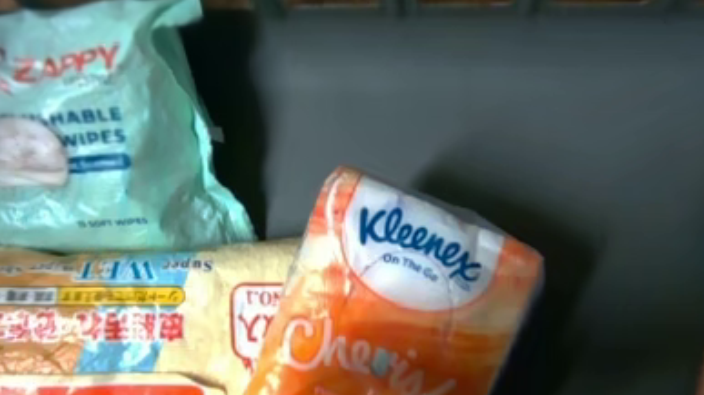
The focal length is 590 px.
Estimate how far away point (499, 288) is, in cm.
13.1
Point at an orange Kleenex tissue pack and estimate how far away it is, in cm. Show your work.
Position in the image: (413, 284)
Opposite edges: (281, 306), (487, 392)
Apparent size = √((487 - 281)² + (392 - 306)²) = 223 px
Actual size ≈ 5.2 cm
Distance = focal length · actual size / apparent size = 590 · 5.2 / 223 = 13.8 cm
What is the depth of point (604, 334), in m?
0.178
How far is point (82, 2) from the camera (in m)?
0.164
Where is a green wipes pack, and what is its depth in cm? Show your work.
Position in the image: (22, 117)
Opposite edges: (19, 244), (23, 11)
Apparent size = √((23 - 19)² + (244 - 11)²) = 233 px
Actual size ≈ 6.7 cm
Distance = focal length · actual size / apparent size = 590 · 6.7 / 233 = 17.0 cm
